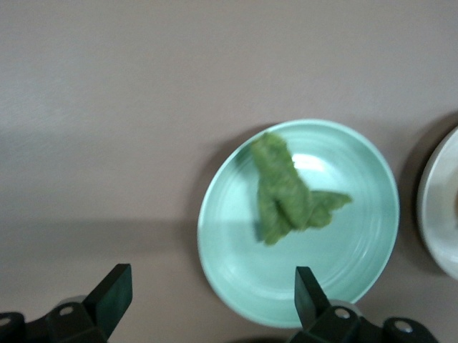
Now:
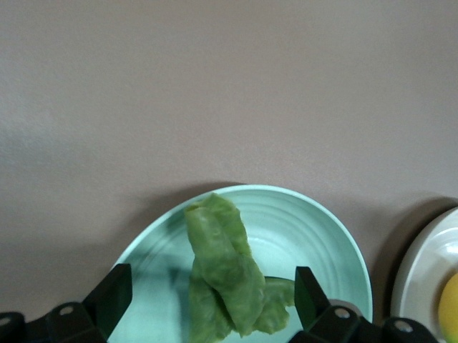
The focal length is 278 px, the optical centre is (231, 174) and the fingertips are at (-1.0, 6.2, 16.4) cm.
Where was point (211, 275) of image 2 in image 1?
[272, 189]
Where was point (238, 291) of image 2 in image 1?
[292, 199]
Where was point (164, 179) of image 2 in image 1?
[228, 128]
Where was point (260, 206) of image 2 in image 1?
[301, 137]
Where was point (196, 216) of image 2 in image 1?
[258, 147]
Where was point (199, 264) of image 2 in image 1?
[263, 182]
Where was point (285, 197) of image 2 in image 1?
[320, 128]
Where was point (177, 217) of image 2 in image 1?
[243, 152]
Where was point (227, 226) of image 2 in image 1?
[279, 154]
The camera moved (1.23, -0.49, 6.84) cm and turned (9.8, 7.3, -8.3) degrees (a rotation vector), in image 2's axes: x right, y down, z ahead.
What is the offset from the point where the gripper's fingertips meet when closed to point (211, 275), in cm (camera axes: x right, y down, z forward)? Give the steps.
Same point in image 1: (272, 189)
Lens distortion: small
Without the rotation = (272, 189) rotated by (-9.8, -7.3, 8.3) degrees = (231, 240)
Disparity in y = 240 - 275 = -35 px
Pixels from centre = 240 - 174 = 66 px
Depth = (focal length * move down - pixels from centre * move ahead) / disparity = (278 * (-0.49) - 66 * 6.84) / (-35) = (-136.22 - 451.44) / (-35) = -587.66 / (-35) = 16.8 cm
Right of the camera = (x - centre x) * depth / focal length = (211 - 231) * 16.8 / 278 = -1.2 cm
Down from the camera = (y - centre y) * depth / focal length = (275 - 174) * 16.8 / 278 = 6.1 cm
From the fingertips = (right, down, depth) - fingertips = (-1.2, 6.1, 16.8) - (-1.0, 6.2, 16.4) = (-0.2, -0.1, 0.4) cm
Is that point where the fingertips would close? yes
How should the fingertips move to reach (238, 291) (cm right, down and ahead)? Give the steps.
Same point in image 1: (292, 199)
Lens distortion: small
Without the rotation = (292, 199) rotated by (-9.8, -7.3, 8.3) degrees = (249, 253)
Disparity in y = 253 - 291 = -38 px
Pixels from centre = 253 - 174 = 79 px
Depth = (focal length * move down - pixels from centre * move ahead) / disparity = (278 * (-0.49) - 79 * 6.84) / (-38) = (-136.22 - 540.36) / (-38) = -676.58 / (-38) = 17.8 cm
Right of the camera = (x - centre x) * depth / focal length = (238 - 231) * 17.8 / 278 = 0.4 cm
Down from the camera = (y - centre y) * depth / focal length = (291 - 174) * 17.8 / 278 = 7.5 cm
From the fingertips = (right, down, depth) - fingertips = (0.4, 7.5, 17.8) - (-1.0, 6.2, 16.4) = (1.4, 1.3, 1.4) cm
Is that point where the fingertips would close? maybe
